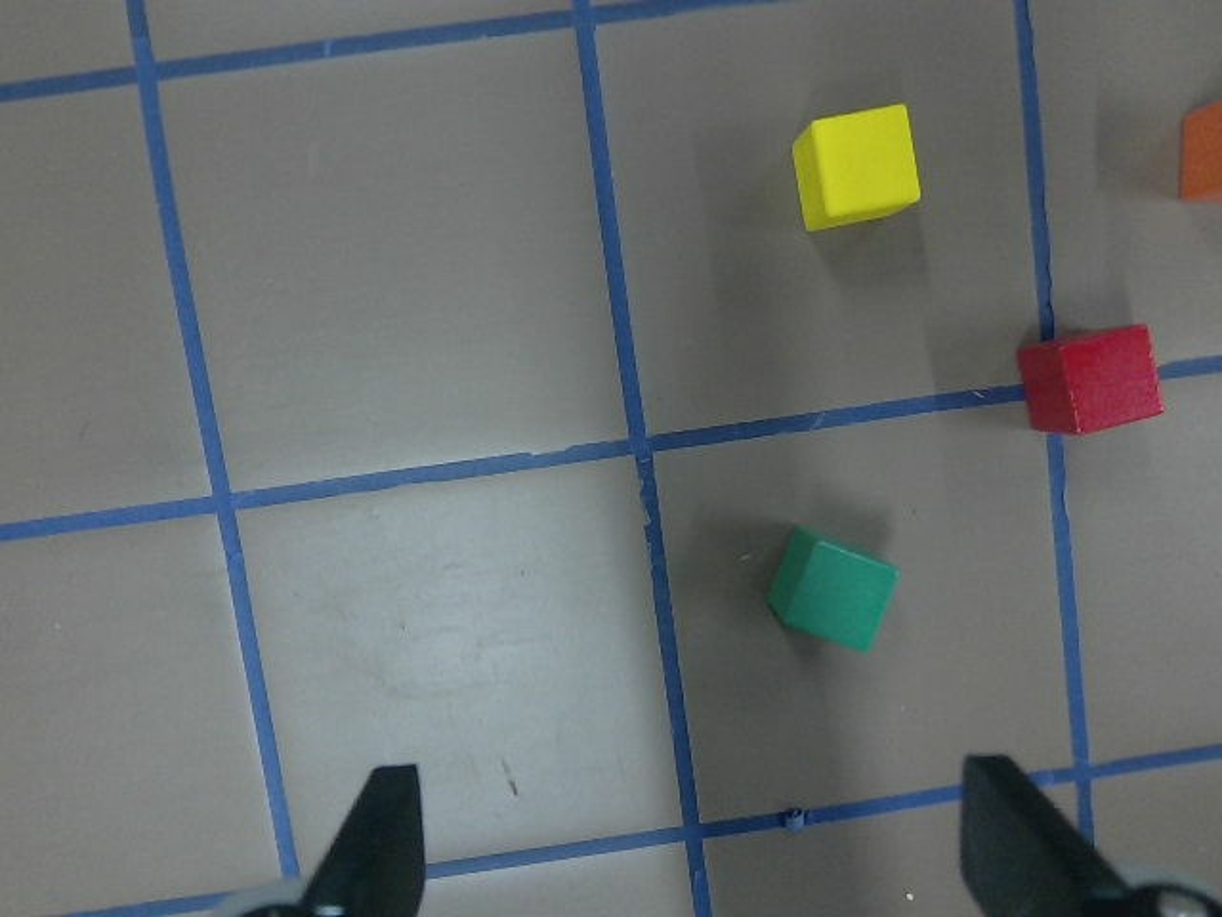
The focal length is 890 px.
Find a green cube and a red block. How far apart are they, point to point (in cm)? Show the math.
Green cube: at (829, 591), depth ≈ 46.0 cm
Red block: at (1093, 383), depth ≈ 46.4 cm
Offset across the image ≈ 17.5 cm
Depth offset = 46.4 - 46.0 = 0.4 cm
Straight-line distance = sqrt(offset across the image^2 + depth offset^2) = sqrt(17.5^2 + 0.4^2) = 17.5 cm
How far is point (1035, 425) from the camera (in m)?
0.506
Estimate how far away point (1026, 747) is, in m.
0.542
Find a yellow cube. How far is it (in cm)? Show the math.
Position in the image: (854, 161)
Opposite edges: (797, 179), (913, 155)
Span in the image = sqrt((913 - 797)^2 + (179 - 155)^2) = 118 px
True span ≈ 5.9 cm
Distance from the camera = focal length * true span / span in the image = 890 * 5.9 / 118 = 44.5 cm
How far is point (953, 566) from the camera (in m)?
0.522
